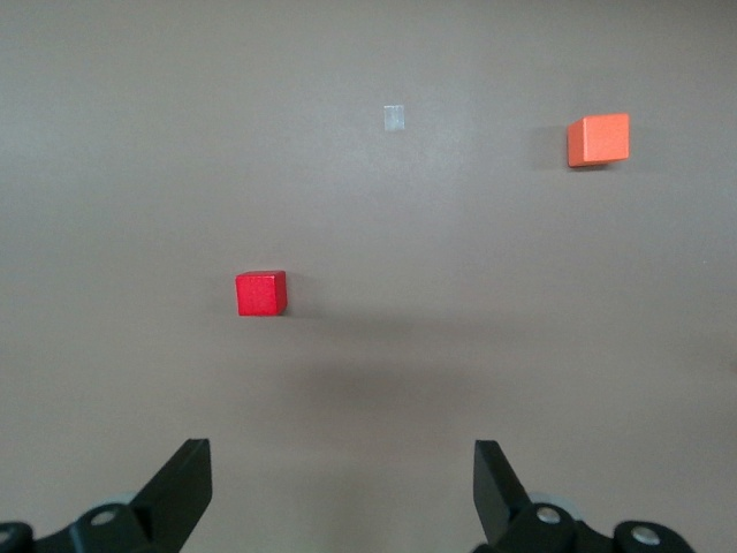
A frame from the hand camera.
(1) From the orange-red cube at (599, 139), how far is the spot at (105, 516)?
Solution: 554 millimetres
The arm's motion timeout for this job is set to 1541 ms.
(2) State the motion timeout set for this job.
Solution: The motion timeout is 1541 ms.
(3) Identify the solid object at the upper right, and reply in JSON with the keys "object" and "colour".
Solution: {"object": "cube", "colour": "orange"}
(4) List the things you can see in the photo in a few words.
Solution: Two cubes, a small clear piece, black gripper fingers
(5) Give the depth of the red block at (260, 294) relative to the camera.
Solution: 535 millimetres
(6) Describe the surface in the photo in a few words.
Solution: A plain, smooth grey surface
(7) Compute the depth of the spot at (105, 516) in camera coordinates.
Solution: 104 millimetres
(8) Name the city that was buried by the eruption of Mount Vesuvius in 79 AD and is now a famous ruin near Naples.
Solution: The city was Pompeii.
